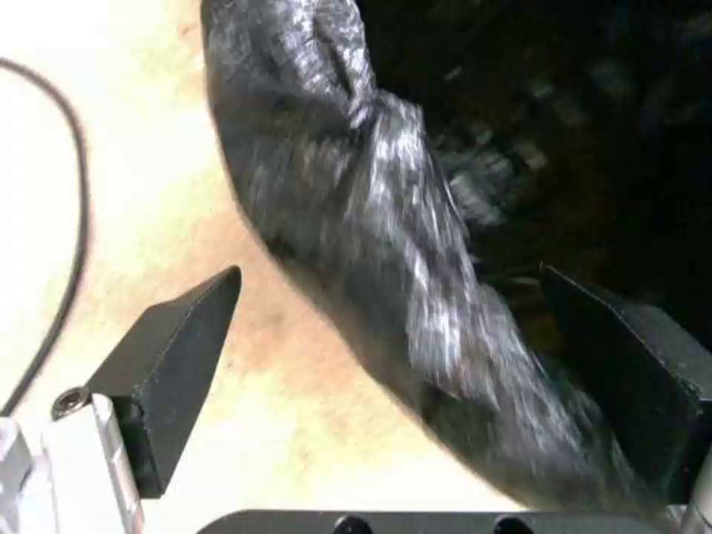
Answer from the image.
Operator: From the viewpoint of this shot, is the spot at pixel [415, 493] under 20 in away? Format: JSON
Robot: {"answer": true}
Operator: How far away from the viewer does the spot at pixel [457, 483] sit (inches)? A rough figure will do. Format: JSON
Robot: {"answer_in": 12}
Operator: What distance separates the spot at pixel [343, 470] from the camera (inches)? A rough figure will do. Format: JSON
Robot: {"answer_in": 12}
Operator: Say whether the spot at pixel [298, 453] is located less than 20 in from the camera that shot this. Format: JSON
Robot: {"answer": true}
Operator: Looking at this photo, what's the depth of the spot at pixel [308, 498] (inches)? A rough figure will do. Format: JSON
Robot: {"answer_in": 12}
Operator: Estimate how far from the lens the spot at pixel [410, 485] is. Use inches. A rough figure will do. Format: JSON
Robot: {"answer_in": 12}
